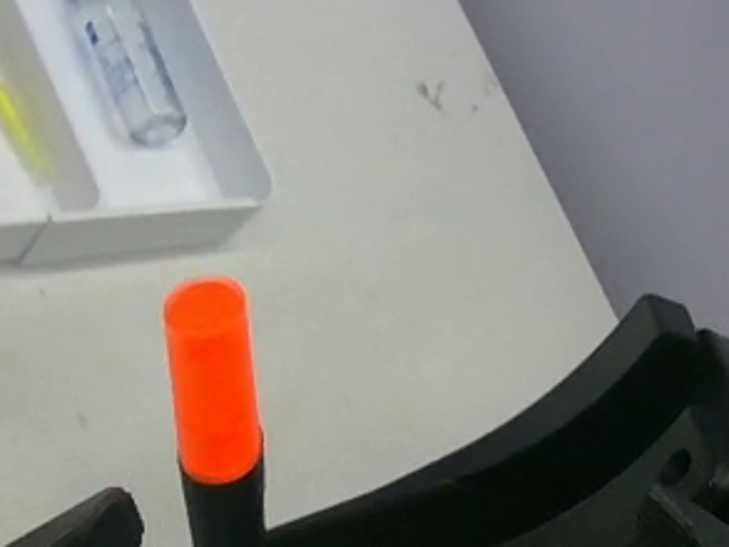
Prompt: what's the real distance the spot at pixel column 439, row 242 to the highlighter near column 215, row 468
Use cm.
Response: 48.7 cm

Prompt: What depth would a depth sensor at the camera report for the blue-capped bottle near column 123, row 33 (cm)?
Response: 54.2 cm

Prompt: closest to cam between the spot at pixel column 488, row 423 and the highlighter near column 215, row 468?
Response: the highlighter near column 215, row 468

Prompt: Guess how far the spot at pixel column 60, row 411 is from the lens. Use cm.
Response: 44.0 cm

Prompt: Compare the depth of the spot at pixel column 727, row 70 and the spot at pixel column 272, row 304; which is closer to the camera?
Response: the spot at pixel column 272, row 304

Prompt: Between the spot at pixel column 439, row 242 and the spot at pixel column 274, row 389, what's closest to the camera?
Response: the spot at pixel column 274, row 389

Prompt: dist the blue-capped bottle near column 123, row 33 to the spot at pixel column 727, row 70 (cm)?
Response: 44.5 cm

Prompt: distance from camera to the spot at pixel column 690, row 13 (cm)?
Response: 75.1 cm

